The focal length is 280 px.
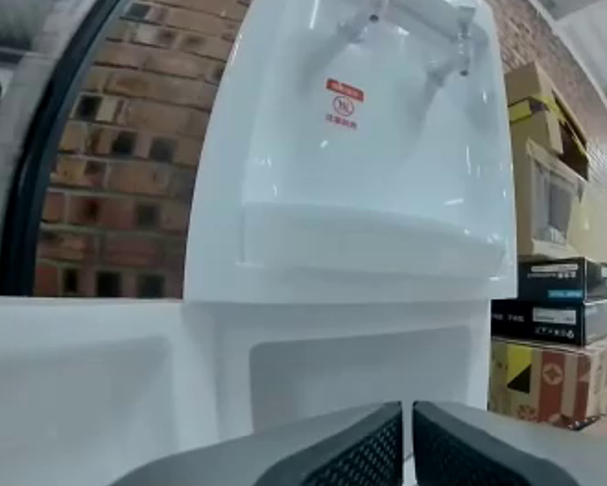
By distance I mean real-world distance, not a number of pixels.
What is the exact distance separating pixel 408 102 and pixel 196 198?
18.9 centimetres

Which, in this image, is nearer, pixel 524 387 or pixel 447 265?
pixel 447 265

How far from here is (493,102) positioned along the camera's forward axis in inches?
9.02

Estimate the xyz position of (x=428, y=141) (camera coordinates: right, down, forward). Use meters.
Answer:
(0.107, -0.094, 0.224)

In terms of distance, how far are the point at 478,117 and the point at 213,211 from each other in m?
0.262

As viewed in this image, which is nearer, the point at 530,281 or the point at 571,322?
the point at 571,322

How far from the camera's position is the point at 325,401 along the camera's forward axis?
0.197 meters

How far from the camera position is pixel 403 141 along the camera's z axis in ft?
0.713

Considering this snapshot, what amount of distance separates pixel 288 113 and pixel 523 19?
2.161 metres

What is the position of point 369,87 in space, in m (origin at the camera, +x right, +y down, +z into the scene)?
(0.047, -0.129, 0.212)

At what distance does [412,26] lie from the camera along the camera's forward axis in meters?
0.227

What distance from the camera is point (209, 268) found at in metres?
0.149

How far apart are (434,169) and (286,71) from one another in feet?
0.472

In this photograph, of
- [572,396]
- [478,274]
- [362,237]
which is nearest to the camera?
[362,237]

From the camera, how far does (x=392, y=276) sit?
17.5 cm

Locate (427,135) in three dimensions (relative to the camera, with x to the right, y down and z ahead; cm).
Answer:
(10.4, -9.9, 22.4)

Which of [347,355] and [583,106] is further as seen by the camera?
[583,106]

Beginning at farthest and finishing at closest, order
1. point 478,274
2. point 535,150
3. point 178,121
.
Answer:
point 178,121 > point 535,150 > point 478,274

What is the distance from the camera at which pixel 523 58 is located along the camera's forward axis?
109.4 cm

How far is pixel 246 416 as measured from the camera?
17.4 cm

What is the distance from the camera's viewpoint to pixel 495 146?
227 mm

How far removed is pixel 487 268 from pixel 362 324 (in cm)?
11.7

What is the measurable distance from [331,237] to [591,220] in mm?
647
